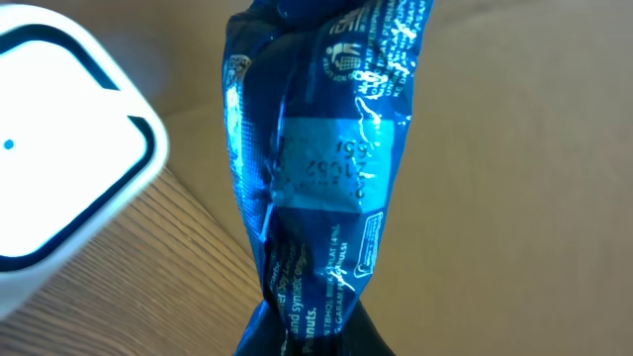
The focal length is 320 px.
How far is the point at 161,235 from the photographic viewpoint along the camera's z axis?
0.861ft

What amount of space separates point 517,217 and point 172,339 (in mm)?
294

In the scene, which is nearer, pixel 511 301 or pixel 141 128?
pixel 141 128

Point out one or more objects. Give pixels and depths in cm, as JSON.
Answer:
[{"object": "scanner", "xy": [59, 188], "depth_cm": 13.6}, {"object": "blue packet", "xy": [316, 168], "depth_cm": 6.1}]

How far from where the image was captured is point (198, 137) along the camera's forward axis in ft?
0.844

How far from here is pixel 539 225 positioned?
258mm

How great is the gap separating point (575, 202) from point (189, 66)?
0.291 meters

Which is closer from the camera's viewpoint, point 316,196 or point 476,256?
point 316,196

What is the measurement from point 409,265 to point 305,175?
30.7 cm

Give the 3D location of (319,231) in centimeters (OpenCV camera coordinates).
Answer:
(0.1, 1.1, 6.3)

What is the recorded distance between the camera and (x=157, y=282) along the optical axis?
251 millimetres

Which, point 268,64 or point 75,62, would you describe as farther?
point 75,62

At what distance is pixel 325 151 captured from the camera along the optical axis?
60mm

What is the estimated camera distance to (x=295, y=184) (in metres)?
0.062

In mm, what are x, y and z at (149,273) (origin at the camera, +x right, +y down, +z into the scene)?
(-127, 75, 247)

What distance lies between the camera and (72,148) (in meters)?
0.139

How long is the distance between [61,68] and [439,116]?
0.666 feet

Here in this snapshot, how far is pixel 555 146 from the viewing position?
8.20 inches
